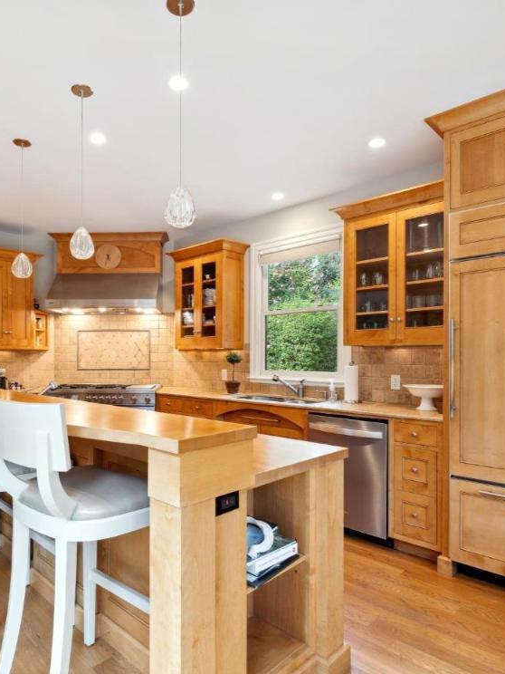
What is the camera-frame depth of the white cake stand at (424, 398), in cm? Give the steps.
Edge pixels: (402, 386), (443, 386)
Physical size across the line of sight ≈ 27.1 cm
Size in pixels = 443 - 402 = 41 px
Focal length ≈ 480 px
Distance from the camera = focal length × physical size / size in pixels = 480 × 27.1 / 41 = 317.3 cm
